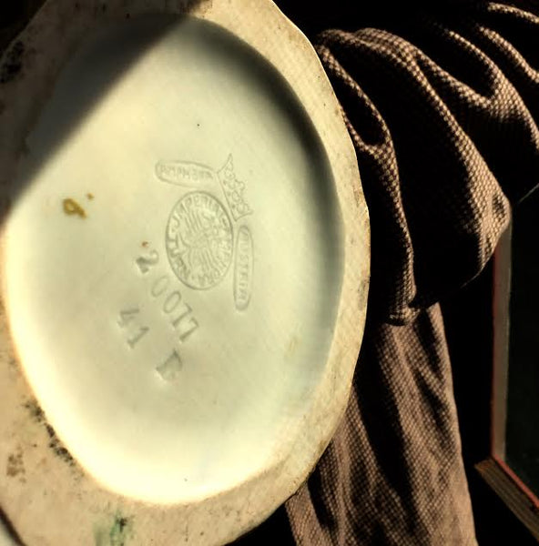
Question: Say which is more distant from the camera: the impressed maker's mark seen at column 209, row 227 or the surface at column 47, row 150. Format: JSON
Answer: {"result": "impressed maker's mark seen at column 209, row 227"}

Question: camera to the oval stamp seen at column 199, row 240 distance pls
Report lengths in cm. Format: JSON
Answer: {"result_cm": 17.0}

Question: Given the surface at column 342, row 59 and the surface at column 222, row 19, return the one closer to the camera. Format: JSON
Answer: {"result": "surface at column 222, row 19"}

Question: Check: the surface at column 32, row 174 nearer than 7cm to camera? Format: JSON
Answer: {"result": false}

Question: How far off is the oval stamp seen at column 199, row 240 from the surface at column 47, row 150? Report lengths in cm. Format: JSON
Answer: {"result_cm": 3.0}

